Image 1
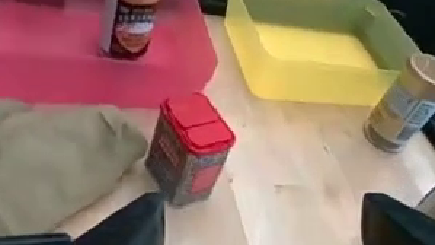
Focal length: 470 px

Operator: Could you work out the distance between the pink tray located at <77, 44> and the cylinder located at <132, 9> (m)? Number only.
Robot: 0.099
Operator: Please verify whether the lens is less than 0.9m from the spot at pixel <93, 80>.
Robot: Yes.
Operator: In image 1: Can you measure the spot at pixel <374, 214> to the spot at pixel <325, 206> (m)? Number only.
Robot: 0.407
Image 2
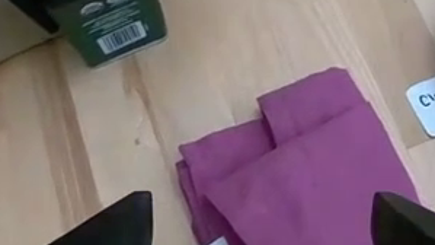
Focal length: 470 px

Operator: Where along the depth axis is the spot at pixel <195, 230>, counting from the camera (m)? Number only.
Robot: 0.271
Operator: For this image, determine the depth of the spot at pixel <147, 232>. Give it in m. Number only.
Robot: 0.097
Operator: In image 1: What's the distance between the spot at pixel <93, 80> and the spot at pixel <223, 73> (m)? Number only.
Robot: 0.187
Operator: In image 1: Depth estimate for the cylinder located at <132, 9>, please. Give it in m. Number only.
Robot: 0.496
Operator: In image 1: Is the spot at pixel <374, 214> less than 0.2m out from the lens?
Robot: Yes.
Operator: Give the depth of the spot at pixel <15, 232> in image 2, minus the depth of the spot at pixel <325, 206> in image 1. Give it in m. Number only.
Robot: -0.205
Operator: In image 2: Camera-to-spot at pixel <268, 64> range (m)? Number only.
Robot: 0.307
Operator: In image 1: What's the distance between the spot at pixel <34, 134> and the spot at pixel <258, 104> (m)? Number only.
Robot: 0.275
